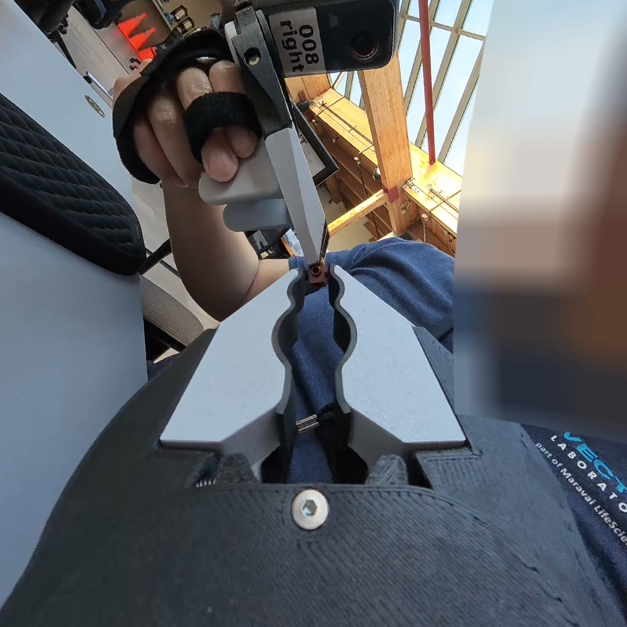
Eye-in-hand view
Of the two, the spot at column 325, row 176 and the spot at column 474, row 18, which is closest to the camera? -> The spot at column 325, row 176.
does the spot at column 162, row 80 exceed 8 centimetres in distance from the camera
Return a boolean. -> True
How distant is the spot at column 461, row 34 from the spot at column 162, row 80? Answer in cm. -> Approx. 667.8 centimetres.
Which lies at the greater depth: the spot at column 23, row 455 or the spot at column 374, row 344? -> The spot at column 23, row 455.
